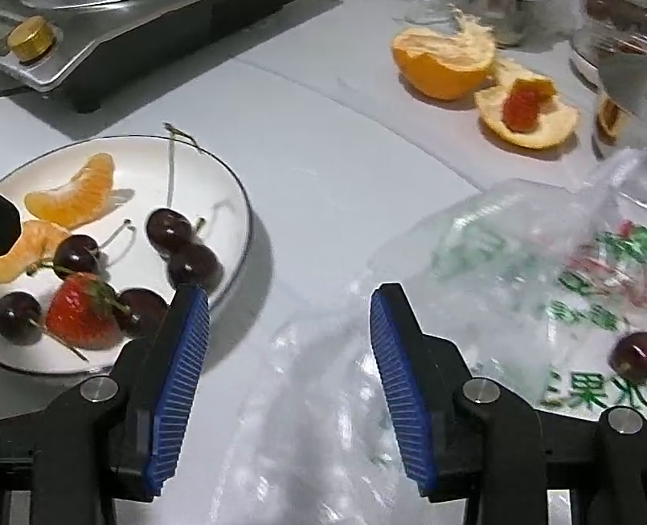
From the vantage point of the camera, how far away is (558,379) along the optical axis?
230 millimetres

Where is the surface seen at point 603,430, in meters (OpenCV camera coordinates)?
(0.048, 0.031, 0.073)

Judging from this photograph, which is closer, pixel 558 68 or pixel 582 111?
pixel 582 111

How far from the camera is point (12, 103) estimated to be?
409mm

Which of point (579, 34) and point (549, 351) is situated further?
point (579, 34)

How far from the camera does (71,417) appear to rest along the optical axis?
7.2cm

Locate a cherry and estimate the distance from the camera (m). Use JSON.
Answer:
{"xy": [638, 354], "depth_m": 0.214}

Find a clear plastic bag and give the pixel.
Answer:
[618, 284]

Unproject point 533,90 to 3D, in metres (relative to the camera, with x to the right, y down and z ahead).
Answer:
(0.169, -0.129, 0.349)

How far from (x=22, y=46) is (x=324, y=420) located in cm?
34.5

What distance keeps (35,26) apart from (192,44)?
0.177 meters

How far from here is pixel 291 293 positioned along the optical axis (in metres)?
0.270

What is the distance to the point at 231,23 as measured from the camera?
487mm

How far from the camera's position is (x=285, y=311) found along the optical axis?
26.2cm

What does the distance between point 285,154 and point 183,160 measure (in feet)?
0.275

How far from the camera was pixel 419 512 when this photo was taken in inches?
7.37

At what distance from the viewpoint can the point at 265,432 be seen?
0.213m

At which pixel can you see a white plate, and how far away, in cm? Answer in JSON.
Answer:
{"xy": [168, 163], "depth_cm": 30.5}

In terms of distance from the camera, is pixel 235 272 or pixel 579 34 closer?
pixel 235 272

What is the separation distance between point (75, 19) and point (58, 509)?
42.9 centimetres
